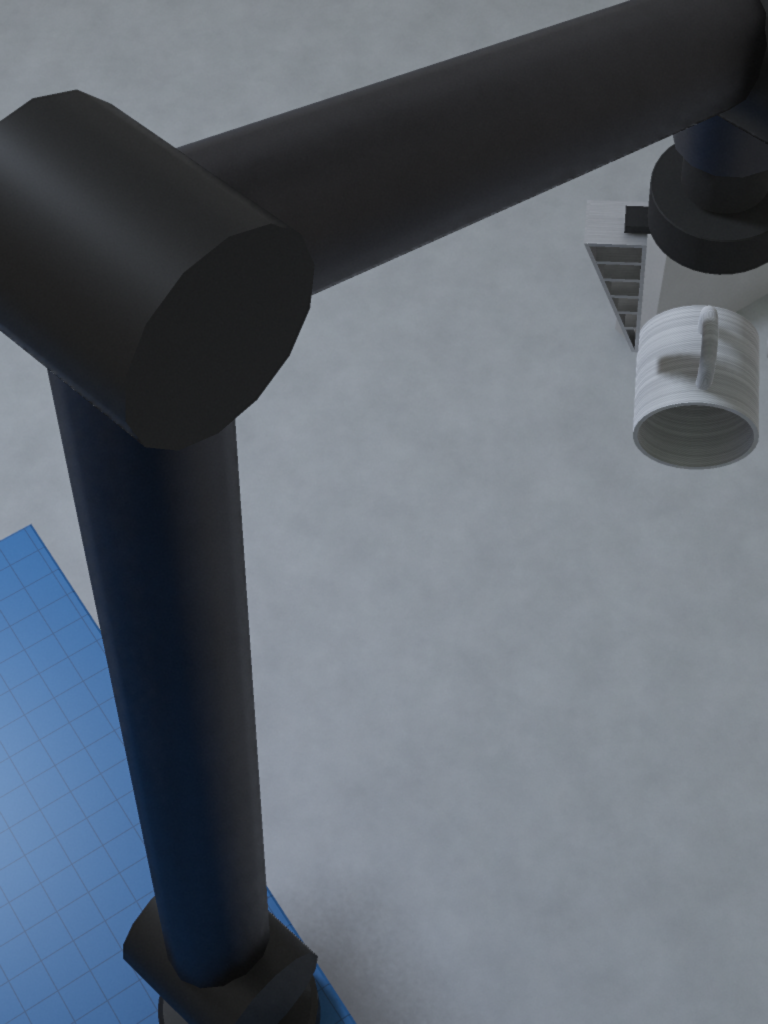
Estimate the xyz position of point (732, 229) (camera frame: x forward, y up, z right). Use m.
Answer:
(0.867, 0.153, 0.189)

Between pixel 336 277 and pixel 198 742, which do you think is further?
pixel 198 742

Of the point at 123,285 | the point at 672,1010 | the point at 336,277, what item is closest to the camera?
the point at 123,285

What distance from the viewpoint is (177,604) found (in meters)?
0.618

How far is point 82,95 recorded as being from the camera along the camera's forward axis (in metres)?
0.514

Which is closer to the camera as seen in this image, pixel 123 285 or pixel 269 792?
pixel 123 285

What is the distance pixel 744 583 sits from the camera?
1.985 m

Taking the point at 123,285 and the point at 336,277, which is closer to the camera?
the point at 123,285

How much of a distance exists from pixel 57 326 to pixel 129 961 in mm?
604

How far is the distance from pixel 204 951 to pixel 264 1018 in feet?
0.335

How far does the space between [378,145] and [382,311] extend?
1687 millimetres

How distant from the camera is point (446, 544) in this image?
2029 millimetres

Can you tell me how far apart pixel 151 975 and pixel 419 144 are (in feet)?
1.941

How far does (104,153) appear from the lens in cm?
48.9

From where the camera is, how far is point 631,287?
0.964m

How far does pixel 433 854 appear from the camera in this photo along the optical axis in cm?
180.6

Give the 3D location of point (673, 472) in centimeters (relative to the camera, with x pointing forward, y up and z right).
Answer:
(207.8, 5.1, 37.5)

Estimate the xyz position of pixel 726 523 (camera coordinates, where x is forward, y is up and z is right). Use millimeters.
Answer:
(2033, -15, 434)

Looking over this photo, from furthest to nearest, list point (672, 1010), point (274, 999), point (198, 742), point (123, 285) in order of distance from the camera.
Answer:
1. point (672, 1010)
2. point (274, 999)
3. point (198, 742)
4. point (123, 285)

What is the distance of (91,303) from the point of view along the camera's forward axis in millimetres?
473

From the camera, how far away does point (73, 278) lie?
47.6 cm

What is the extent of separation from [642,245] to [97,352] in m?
0.506

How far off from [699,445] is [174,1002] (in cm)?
49.2
